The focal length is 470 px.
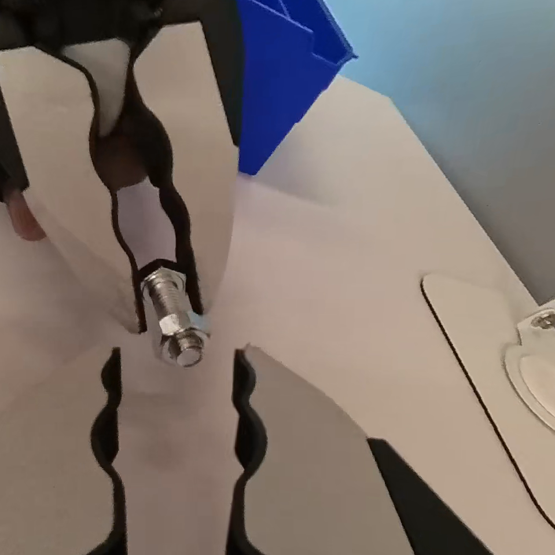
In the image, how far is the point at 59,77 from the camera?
0.481ft

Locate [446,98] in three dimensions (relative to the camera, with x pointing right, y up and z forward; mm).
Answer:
(192, 207, 700)

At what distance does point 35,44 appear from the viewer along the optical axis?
15.0 cm

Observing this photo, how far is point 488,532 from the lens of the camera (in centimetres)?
26.5

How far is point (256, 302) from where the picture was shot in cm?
29.0

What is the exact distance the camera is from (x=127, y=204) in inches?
11.28

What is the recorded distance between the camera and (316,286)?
13.30 inches

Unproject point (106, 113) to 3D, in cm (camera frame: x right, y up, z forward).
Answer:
(-6.6, 6.0, 18.1)

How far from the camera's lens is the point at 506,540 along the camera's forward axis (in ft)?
0.883

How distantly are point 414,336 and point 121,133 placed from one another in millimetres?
254

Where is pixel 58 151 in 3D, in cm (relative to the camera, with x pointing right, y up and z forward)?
(-6.8, 3.8, 14.2)

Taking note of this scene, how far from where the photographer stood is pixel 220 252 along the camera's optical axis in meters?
0.161

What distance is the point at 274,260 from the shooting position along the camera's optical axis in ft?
1.092
